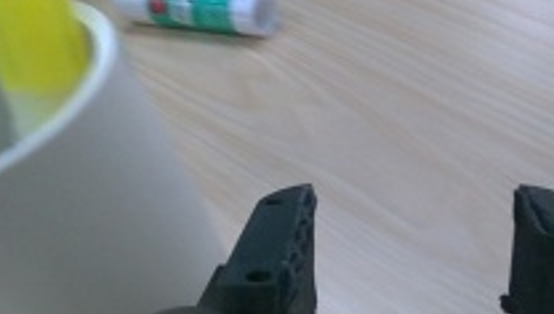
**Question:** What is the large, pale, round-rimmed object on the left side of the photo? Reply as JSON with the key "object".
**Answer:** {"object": "open container, like a cup or bowl"}

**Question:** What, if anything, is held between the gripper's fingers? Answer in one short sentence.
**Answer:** Nothing is held between the gripper's fingers.

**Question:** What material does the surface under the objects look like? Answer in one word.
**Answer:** Wood

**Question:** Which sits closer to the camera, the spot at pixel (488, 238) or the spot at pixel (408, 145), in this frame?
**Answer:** the spot at pixel (488, 238)

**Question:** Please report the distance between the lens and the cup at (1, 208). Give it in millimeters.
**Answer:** 145 millimeters

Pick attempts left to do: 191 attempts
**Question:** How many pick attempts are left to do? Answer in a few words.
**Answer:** 191 attempts

